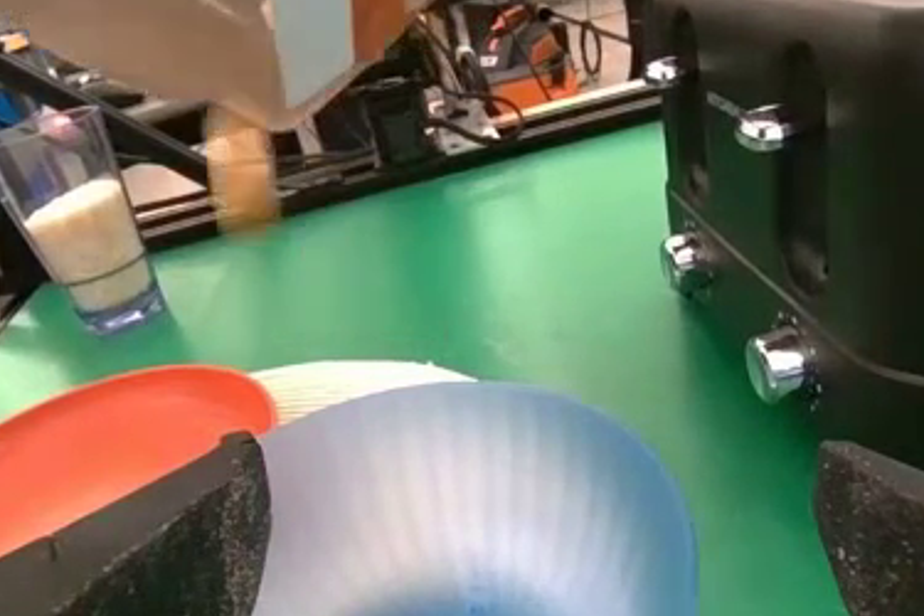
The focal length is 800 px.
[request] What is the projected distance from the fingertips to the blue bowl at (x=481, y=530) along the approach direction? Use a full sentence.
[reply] Measured along the approach axis, the fingertips are short of the blue bowl at (x=481, y=530) by 141 mm.
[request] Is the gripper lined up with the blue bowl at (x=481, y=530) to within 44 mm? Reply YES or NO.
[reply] NO
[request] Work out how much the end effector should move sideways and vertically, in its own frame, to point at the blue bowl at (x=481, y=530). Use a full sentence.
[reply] The sideways and vertical offset from the gripper's axis to the blue bowl at (x=481, y=530) is 4 mm to the left and 105 mm down.
